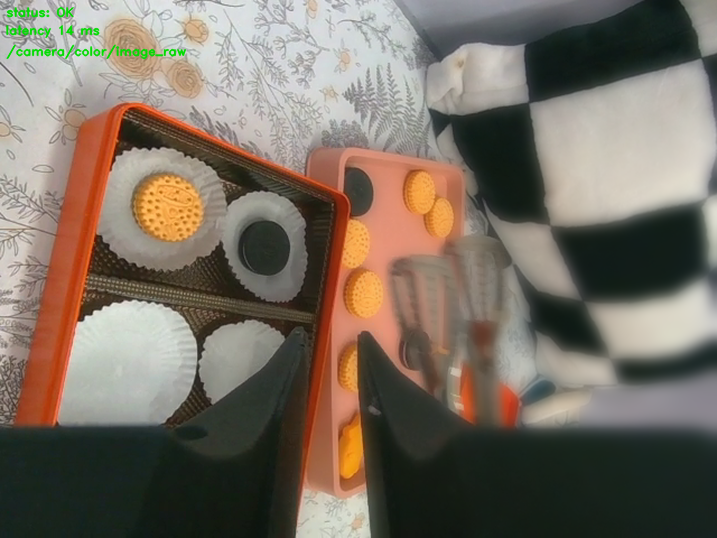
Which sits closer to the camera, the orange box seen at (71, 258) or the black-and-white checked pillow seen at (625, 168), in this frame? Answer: Closer: the orange box
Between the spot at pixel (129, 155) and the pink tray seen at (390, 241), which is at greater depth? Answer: That would be the pink tray seen at (390, 241).
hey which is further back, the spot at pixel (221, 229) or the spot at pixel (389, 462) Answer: The spot at pixel (221, 229) sits farther back.
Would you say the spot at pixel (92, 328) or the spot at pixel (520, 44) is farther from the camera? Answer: That would be the spot at pixel (520, 44).
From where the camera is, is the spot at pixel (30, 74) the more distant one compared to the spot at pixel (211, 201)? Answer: Nope.
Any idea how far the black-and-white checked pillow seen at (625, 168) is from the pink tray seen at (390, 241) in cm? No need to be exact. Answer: 25 centimeters
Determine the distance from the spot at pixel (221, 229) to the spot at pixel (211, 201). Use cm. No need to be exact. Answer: About 2 centimeters.
